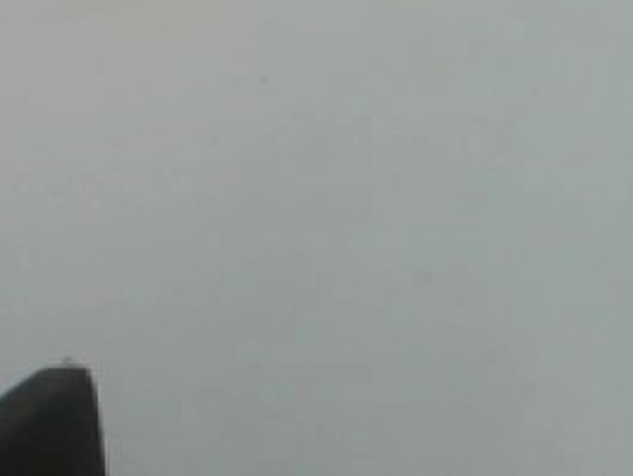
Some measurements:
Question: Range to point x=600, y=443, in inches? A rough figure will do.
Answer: 13in.

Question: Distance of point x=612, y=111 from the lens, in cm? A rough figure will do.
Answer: 39cm.

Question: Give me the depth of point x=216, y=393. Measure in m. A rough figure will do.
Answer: 0.37m.

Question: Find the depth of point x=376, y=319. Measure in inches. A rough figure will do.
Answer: 14in.

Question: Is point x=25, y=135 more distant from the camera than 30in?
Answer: No.

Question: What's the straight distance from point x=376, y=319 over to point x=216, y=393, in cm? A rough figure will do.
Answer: 5cm.

